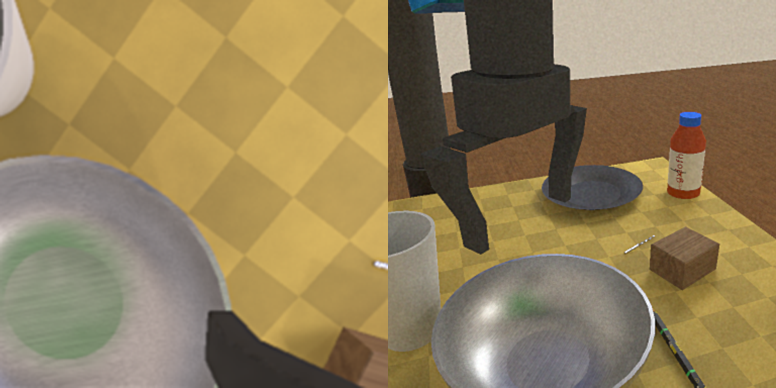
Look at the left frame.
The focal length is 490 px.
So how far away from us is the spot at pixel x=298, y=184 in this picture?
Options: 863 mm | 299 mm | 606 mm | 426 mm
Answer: 299 mm
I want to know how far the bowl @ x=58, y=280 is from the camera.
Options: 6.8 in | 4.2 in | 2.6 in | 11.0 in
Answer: 11.0 in
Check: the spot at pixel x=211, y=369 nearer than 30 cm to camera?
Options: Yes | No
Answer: Yes
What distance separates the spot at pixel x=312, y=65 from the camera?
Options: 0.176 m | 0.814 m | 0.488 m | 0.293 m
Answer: 0.293 m
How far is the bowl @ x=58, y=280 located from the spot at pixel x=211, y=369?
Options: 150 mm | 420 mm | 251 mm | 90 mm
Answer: 150 mm
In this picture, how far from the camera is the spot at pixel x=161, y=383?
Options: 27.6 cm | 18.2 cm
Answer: 27.6 cm
